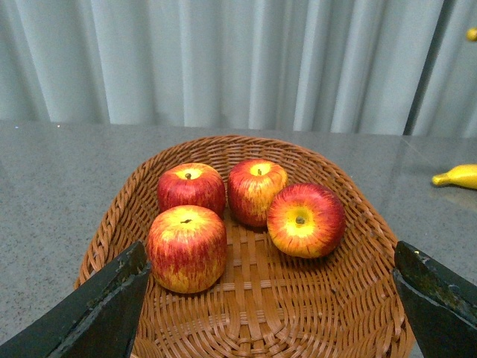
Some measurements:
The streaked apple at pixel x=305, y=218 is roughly 6.9 centimetres across.
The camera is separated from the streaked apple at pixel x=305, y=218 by 26.0 centimetres.
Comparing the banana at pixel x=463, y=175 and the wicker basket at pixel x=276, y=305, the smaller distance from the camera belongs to the wicker basket.
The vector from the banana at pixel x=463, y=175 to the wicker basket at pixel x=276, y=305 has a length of 38.1 centimetres.
